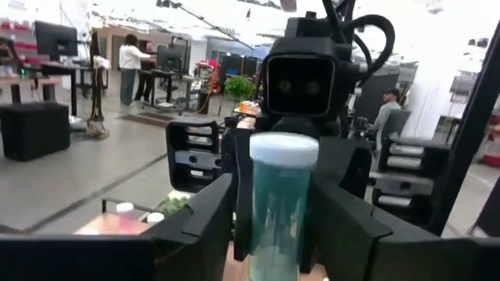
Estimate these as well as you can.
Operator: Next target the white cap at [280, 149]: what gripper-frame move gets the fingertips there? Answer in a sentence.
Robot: Measured from the fingertips in the gripper frame, the white cap at [280, 149] lies 0.0 inches right, 0.9 inches up and 0.5 inches back.
